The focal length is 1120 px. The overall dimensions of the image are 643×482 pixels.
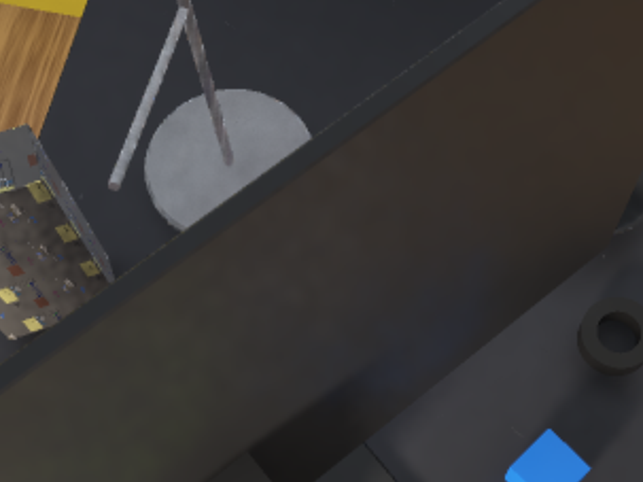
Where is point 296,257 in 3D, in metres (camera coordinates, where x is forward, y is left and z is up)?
(0.381, 0.008, -0.006)

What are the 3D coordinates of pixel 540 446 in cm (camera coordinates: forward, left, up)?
(74.7, -14.9, -14.0)

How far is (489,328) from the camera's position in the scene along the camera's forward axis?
2.178 ft

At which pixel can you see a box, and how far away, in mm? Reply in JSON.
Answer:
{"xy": [1, 228], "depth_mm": 697}

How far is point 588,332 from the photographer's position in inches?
31.46

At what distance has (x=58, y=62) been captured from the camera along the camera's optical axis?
1.758 metres

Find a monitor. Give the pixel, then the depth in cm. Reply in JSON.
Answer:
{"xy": [138, 449], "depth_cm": 41.9}

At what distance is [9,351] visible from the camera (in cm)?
84.0

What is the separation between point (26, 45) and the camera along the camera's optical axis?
1.774m

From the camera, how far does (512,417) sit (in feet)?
2.611

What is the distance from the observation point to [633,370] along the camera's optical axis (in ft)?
2.622

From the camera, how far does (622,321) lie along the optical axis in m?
0.819
